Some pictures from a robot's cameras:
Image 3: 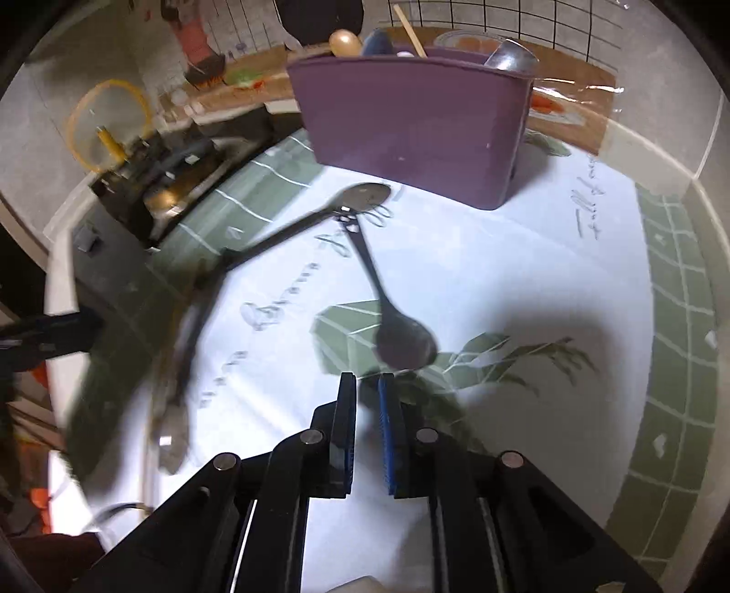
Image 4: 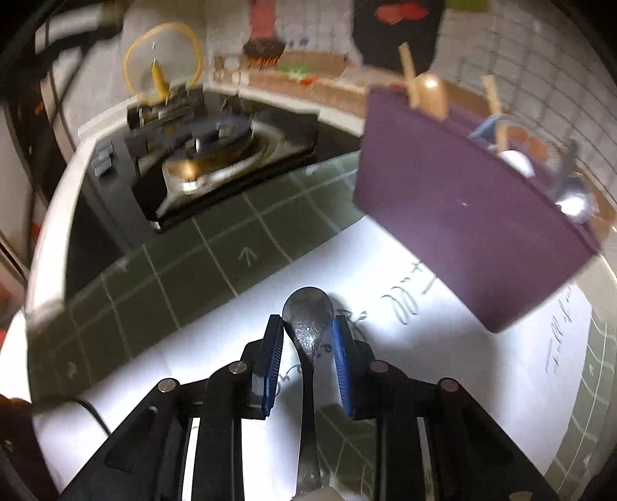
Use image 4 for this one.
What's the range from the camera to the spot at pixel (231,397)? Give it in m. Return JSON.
{"value_m": 0.061}

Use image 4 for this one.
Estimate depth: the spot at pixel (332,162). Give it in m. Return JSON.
{"value_m": 0.225}

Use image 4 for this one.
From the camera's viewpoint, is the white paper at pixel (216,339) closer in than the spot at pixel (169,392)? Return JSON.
{"value": false}

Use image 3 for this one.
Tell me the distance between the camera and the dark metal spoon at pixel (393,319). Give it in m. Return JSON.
{"value_m": 0.151}

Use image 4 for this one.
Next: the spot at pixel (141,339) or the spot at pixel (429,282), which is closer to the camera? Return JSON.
{"value": "spot at pixel (141,339)"}

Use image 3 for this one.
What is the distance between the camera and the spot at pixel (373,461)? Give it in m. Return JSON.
{"value_m": 0.116}

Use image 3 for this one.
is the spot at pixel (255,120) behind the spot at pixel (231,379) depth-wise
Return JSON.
{"value": true}

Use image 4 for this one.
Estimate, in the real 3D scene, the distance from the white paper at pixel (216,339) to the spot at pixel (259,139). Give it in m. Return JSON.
{"value_m": 0.249}

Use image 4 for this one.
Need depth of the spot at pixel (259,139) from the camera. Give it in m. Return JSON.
{"value_m": 0.274}

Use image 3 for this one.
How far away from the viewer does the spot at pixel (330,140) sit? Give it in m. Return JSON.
{"value_m": 0.208}

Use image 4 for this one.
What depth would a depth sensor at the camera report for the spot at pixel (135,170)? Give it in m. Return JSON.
{"value_m": 0.256}

